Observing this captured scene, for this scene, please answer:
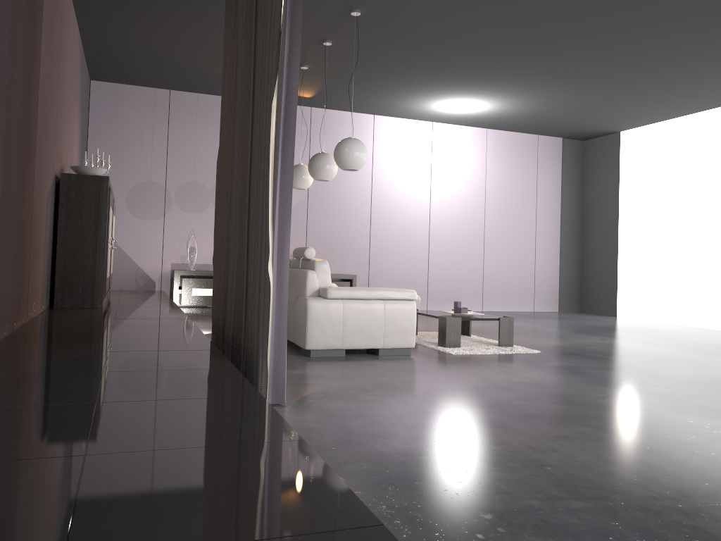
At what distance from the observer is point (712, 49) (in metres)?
6.28

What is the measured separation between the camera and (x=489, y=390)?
3.75 meters

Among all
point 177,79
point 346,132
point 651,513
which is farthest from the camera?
point 346,132

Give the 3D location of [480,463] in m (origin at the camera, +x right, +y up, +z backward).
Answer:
(0.45, -0.85, -2.36)

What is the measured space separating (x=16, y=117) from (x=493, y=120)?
24.8 ft

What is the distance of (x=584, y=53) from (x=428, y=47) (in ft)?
5.34

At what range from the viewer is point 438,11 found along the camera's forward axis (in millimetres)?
5568

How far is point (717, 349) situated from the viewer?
20.2 ft

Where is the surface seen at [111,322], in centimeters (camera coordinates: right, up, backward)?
(-161, -53, -404)

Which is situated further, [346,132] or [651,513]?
[346,132]

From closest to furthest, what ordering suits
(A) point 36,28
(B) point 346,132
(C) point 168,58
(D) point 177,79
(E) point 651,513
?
(E) point 651,513 → (A) point 36,28 → (C) point 168,58 → (D) point 177,79 → (B) point 346,132

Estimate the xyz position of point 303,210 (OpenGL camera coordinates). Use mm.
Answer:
(-830, 420, -9133)

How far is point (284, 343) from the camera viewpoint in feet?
10.4

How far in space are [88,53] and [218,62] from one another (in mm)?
1455

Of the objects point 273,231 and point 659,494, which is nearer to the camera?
point 659,494

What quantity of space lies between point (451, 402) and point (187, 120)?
6.45 meters

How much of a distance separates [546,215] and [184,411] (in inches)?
378

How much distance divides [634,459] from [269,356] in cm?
153

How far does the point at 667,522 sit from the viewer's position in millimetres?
1864

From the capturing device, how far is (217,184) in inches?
175

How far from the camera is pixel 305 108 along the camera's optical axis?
9.18 meters

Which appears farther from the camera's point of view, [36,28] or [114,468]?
[36,28]

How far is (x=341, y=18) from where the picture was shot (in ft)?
19.1
